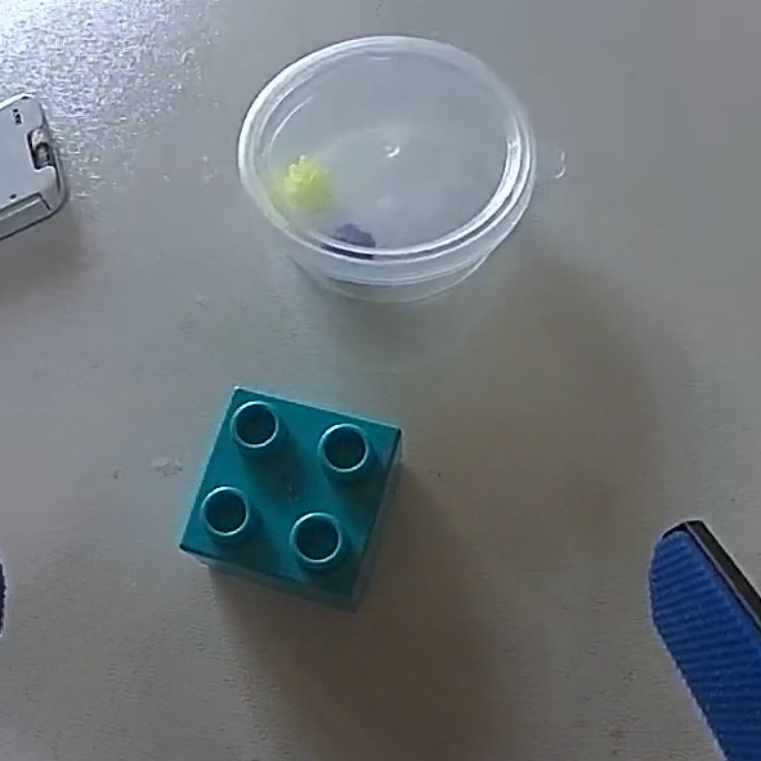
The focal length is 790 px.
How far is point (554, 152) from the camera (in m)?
0.181
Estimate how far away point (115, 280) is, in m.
0.177
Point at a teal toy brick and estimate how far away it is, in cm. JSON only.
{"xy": [296, 479], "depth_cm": 13.2}
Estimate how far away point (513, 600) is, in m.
0.138
